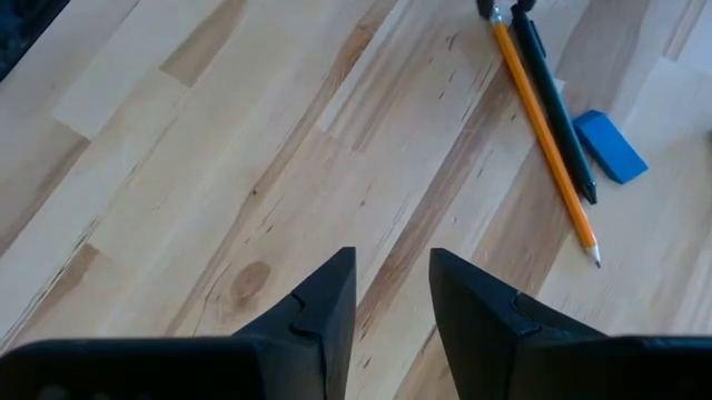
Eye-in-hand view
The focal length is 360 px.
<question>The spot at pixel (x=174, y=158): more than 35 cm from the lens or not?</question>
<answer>No.</answer>
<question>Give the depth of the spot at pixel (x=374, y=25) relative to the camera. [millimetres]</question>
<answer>~259 mm.</answer>
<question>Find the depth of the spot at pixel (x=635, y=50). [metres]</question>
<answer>~0.242 m.</answer>
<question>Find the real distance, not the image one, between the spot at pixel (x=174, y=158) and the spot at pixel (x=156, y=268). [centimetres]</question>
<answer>~7.4 cm.</answer>
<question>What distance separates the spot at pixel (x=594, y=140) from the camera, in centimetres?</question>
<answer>~22.5 cm.</answer>
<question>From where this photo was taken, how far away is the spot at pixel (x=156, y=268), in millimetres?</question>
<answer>~230 mm.</answer>
